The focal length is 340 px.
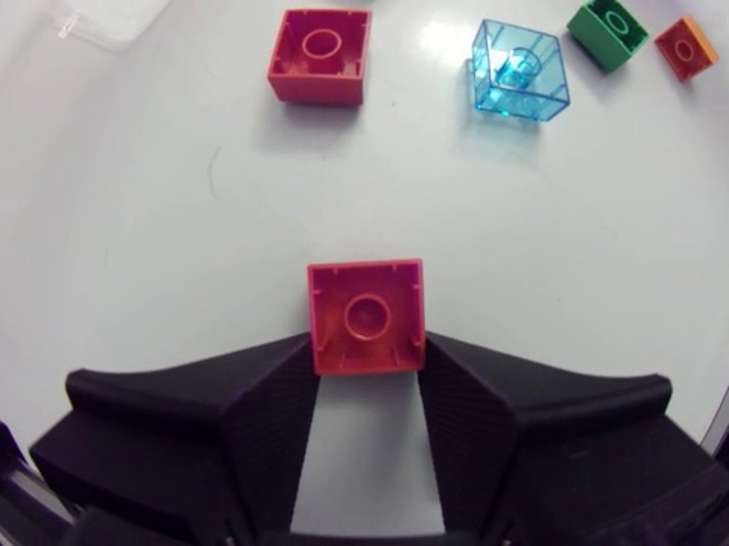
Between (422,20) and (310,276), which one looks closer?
(310,276)

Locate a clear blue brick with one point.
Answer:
[518,73]

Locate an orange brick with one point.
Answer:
(687, 46)

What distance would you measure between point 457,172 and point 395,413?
3.56 inches

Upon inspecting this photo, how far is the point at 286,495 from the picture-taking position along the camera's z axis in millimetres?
71

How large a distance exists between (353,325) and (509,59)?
0.109 meters

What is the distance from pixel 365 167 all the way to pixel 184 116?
3.14 inches

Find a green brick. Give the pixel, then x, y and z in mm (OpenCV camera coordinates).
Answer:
(608, 31), at (106, -102, 92)

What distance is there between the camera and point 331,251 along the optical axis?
118 mm

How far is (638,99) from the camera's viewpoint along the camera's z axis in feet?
0.376

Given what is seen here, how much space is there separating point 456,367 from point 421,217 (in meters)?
0.062

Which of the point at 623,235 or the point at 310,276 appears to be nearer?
the point at 310,276

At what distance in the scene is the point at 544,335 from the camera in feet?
0.386

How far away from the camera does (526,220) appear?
0.117 m

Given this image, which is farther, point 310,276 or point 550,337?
point 550,337

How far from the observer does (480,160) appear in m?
0.117

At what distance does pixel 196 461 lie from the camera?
1.48 inches

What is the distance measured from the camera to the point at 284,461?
7.0 cm

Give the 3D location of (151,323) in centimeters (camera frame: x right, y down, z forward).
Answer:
(-8.6, 2.2, 11.9)

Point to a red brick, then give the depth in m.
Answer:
(368, 311), 0.101 m

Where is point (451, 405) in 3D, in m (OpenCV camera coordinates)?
(0.019, 0.030, 0.072)

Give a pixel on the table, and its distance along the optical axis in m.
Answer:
[79, 228], 0.119 m
